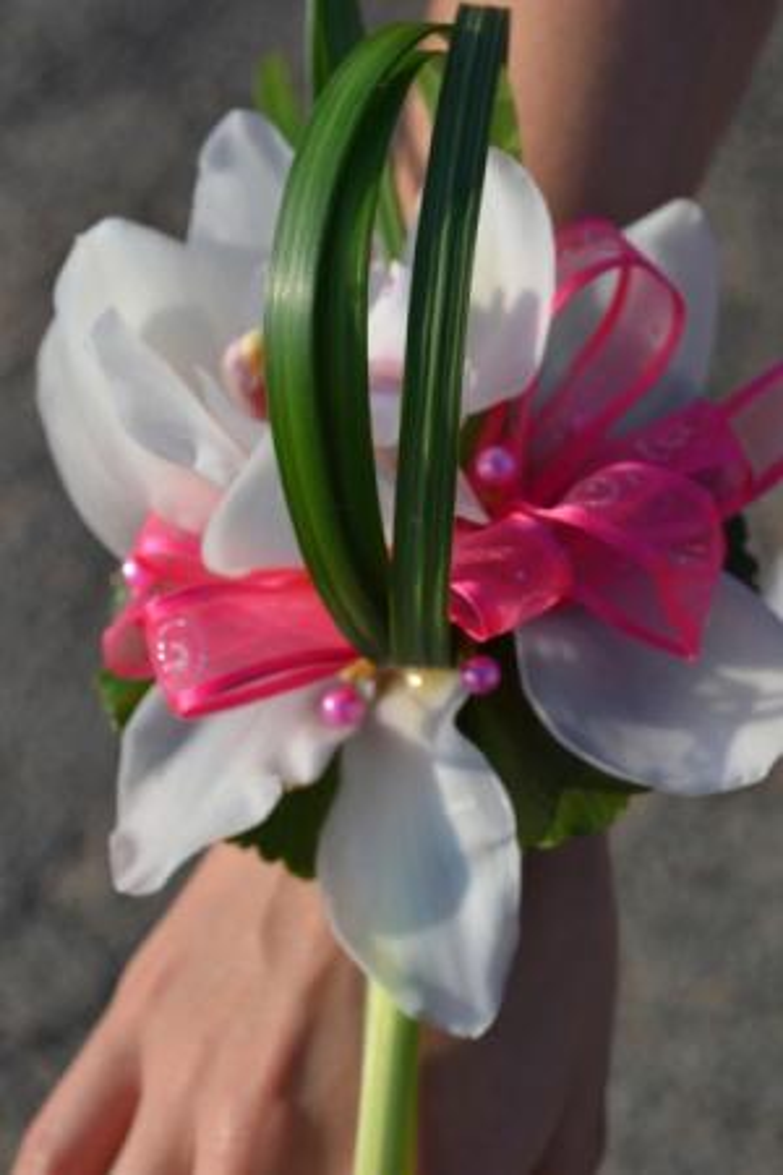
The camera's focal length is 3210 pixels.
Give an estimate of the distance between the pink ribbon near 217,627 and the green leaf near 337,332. 8.1 cm
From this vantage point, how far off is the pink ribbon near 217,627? 51.8 cm
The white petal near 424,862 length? 5.3 cm
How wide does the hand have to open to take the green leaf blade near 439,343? 0.7 cm
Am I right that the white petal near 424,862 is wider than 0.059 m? Nope
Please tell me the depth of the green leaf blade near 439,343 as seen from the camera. 45.3 cm
